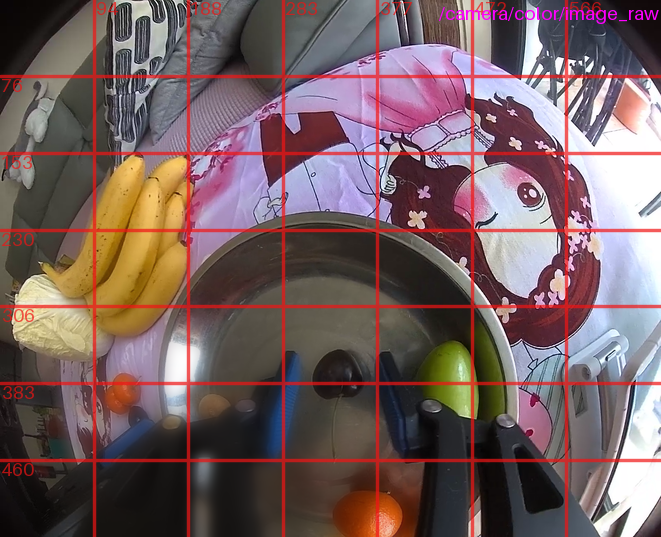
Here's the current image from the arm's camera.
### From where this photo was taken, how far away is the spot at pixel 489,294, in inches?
Close to 5.0 inches.

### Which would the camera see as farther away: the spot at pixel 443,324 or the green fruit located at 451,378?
I think the spot at pixel 443,324.

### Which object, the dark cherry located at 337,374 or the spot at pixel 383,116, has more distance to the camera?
The spot at pixel 383,116 is deeper.

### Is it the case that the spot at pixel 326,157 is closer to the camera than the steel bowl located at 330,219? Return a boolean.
false

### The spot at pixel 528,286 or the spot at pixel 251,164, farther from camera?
The more distant is the spot at pixel 251,164.

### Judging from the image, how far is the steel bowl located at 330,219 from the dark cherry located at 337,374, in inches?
They're about 3.3 inches apart.

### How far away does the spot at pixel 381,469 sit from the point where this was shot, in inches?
It's roughly 5.1 inches from the lens.

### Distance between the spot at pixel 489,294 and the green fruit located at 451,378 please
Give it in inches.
Around 2.2 inches, point to point.

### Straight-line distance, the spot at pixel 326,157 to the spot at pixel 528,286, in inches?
~7.0 inches

